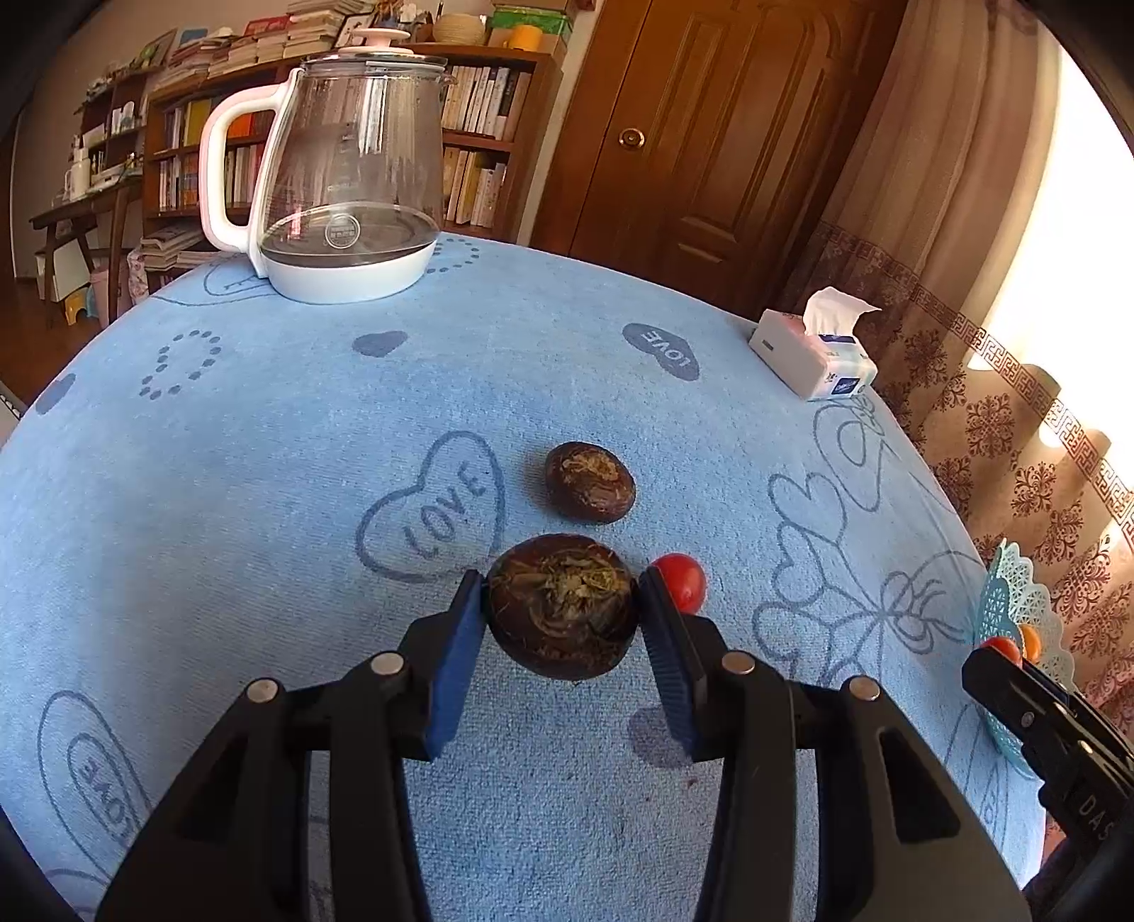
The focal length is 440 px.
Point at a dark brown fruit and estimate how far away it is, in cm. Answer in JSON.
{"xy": [560, 613], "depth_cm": 10.2}
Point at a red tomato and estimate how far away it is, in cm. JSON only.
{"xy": [682, 574], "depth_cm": 15.6}
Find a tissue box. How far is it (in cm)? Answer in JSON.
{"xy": [821, 366], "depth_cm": 33.1}
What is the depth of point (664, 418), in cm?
26.4
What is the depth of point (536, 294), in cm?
34.0
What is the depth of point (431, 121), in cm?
23.2
